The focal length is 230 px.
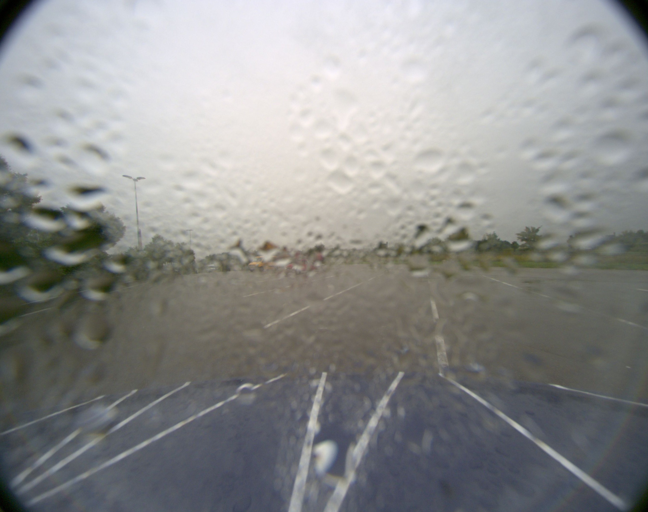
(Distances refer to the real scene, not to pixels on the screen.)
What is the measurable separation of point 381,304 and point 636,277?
48.4 ft

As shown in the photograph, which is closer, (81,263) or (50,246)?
(50,246)

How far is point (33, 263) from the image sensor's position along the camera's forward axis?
407 inches

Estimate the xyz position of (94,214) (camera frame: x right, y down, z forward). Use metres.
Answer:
(-15.86, -2.99, 15.62)

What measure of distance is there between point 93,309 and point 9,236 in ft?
15.7

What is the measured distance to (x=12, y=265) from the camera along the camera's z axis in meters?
9.41

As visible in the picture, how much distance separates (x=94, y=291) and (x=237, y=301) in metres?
11.6

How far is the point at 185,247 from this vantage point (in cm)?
4549

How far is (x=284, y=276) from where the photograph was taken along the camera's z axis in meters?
20.7

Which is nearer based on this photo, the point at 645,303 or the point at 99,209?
the point at 645,303

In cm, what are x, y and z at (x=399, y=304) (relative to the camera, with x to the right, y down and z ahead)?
(250, 155, 765)

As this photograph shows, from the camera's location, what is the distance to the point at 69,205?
15.3 m

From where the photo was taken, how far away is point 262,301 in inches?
357

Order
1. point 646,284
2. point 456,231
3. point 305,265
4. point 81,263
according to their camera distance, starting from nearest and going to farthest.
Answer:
point 646,284, point 81,263, point 305,265, point 456,231

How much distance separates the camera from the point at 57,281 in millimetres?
11348

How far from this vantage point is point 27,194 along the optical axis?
925 centimetres

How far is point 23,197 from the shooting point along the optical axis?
9.09 metres

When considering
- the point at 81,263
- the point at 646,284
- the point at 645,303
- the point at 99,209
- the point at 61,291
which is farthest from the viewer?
the point at 99,209

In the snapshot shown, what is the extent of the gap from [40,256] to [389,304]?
15.5 m

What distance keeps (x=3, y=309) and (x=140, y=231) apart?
1720 cm

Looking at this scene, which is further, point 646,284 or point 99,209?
point 99,209

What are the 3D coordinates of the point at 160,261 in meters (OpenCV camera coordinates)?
(-19.64, 0.31, 27.10)

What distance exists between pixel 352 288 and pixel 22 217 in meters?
14.6
